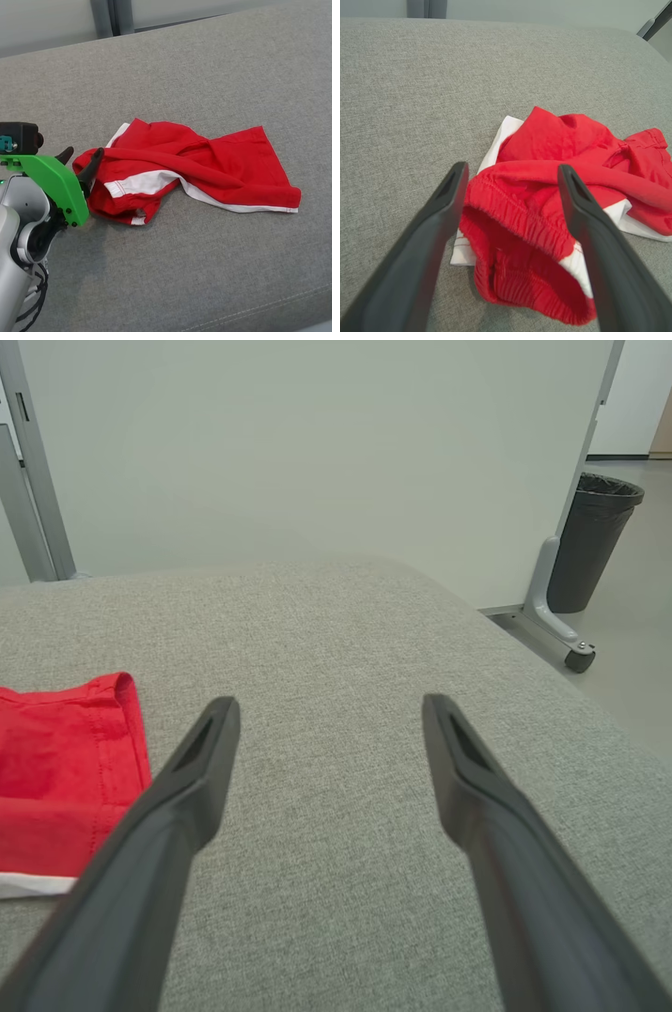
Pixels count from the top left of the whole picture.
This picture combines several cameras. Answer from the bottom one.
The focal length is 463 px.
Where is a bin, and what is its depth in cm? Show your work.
Position in the image: (590, 537)
Endpoints: (570, 612), (615, 480)
Span in pixels = sqrt((615 - 570)**2 + (612 - 480)**2) = 139 px
Real span ~ 33.6 cm
Distance from the camera = focal length * real span / span in pixels = 463 * 33.6 / 139 = 111.9 cm
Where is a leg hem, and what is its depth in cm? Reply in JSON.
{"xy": [116, 748], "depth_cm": 23.9}
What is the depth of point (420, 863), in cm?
20.6
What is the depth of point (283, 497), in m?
0.764
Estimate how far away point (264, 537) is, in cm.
79.2
